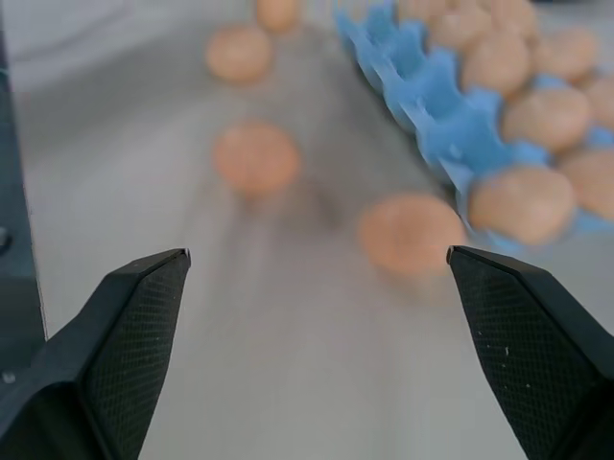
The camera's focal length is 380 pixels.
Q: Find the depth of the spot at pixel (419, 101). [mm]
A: Somewhere near 258 millimetres.
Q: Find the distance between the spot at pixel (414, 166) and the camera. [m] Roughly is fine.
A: That's 0.25 metres.
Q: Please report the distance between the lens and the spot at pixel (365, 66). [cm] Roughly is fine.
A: The spot at pixel (365, 66) sits about 29 centimetres away.
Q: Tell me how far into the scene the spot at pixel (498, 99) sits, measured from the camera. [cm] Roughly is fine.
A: The depth is 24 centimetres.
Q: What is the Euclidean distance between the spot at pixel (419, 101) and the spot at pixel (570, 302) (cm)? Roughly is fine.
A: My estimate is 22 centimetres.
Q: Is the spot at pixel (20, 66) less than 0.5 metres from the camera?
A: Yes
